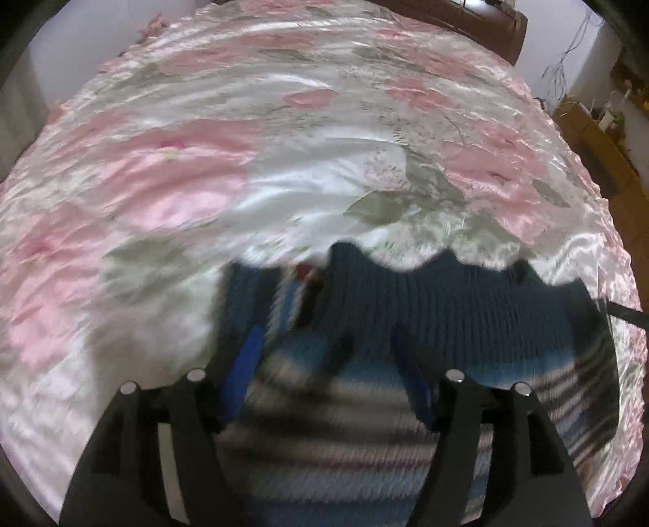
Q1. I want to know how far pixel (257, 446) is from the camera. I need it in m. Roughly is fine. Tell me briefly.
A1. I'd estimate 0.11 m.

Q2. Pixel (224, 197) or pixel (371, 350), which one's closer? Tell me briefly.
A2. It looks like pixel (371, 350) is nearer.

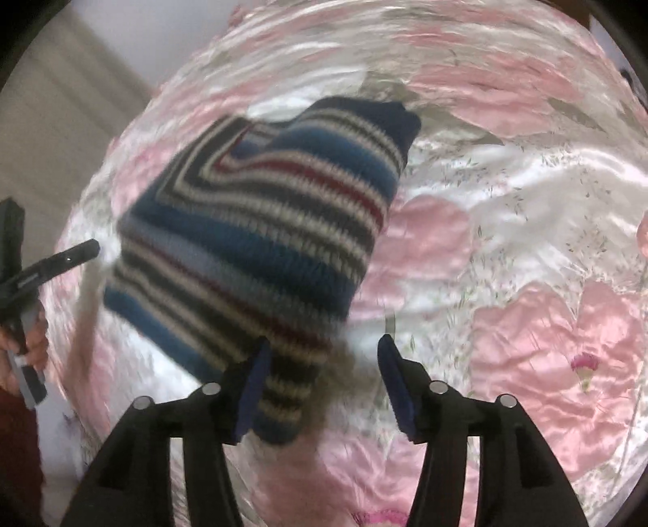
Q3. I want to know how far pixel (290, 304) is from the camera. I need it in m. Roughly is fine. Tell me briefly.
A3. I'd estimate 0.14 m.

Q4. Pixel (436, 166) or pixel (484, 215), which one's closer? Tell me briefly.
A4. It looks like pixel (484, 215) is nearer.

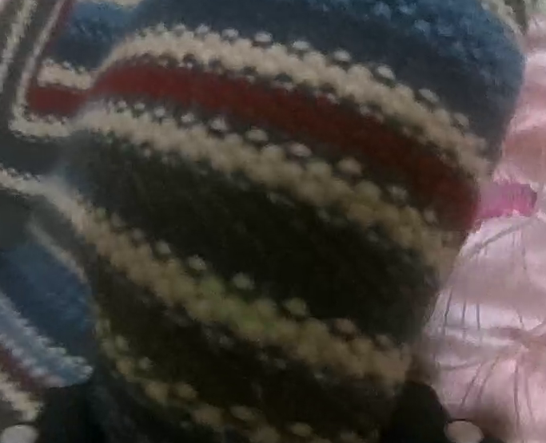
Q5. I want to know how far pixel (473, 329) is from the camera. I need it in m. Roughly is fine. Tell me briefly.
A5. I'd estimate 0.13 m.

